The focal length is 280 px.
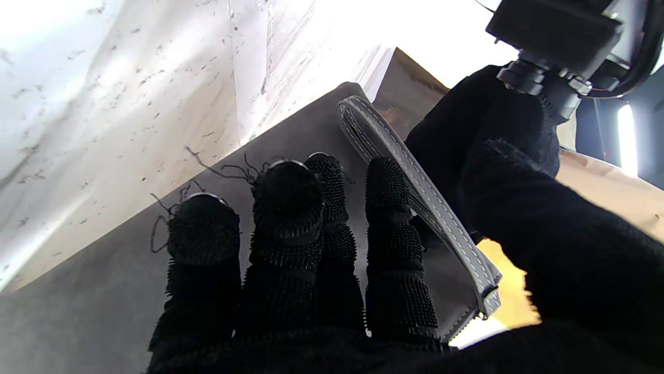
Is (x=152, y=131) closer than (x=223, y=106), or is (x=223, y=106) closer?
(x=152, y=131)

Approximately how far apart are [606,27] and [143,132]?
0.230m

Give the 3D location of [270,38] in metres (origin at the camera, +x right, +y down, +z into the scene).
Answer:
(-0.052, -0.128, 0.244)

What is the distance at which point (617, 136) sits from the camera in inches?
118.22

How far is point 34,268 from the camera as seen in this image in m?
0.157

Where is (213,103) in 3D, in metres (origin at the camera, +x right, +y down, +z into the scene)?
(-0.092, -0.066, 0.223)

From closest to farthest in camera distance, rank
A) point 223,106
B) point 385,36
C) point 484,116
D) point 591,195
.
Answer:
point 484,116 → point 223,106 → point 385,36 → point 591,195

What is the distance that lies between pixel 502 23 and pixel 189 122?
0.199 meters

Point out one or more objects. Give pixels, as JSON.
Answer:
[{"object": "stitched strap", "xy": [418, 196]}]

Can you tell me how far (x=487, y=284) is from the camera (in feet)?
0.483

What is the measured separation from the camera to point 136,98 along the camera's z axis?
15.9 centimetres

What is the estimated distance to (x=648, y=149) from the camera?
290.0 centimetres

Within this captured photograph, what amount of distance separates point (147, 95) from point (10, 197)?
8.0 centimetres

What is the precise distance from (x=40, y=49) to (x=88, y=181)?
0.247 ft

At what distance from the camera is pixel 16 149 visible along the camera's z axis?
0.120 metres

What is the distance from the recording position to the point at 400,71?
102.2cm

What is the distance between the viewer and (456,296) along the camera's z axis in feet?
0.504

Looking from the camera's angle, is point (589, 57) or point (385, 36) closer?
point (589, 57)
